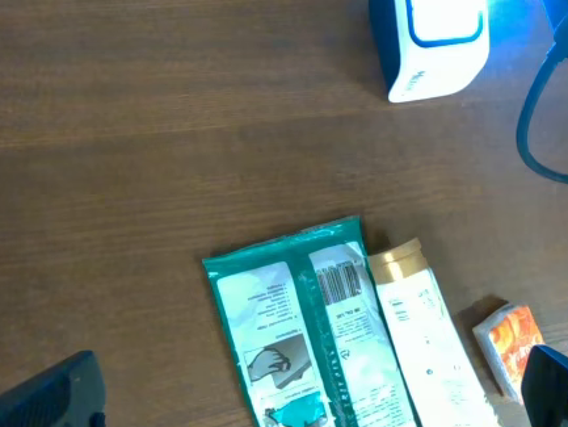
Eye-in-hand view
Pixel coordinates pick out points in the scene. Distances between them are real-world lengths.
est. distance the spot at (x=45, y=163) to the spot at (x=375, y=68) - 0.31 m
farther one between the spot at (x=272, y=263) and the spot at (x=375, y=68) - The spot at (x=375, y=68)
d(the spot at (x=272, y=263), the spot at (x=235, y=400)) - 0.12 m
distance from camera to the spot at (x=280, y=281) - 0.36 m
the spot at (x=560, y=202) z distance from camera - 0.43 m
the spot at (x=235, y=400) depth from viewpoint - 0.35 m
